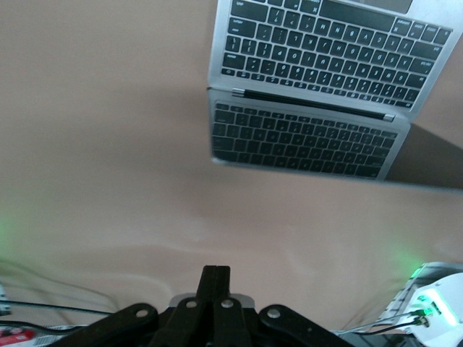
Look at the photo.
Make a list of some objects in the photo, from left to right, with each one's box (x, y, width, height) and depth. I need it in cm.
silver laptop: [208, 0, 255, 180], 36.5 cm
white electronic device: [404, 273, 59, 74], 58.7 cm

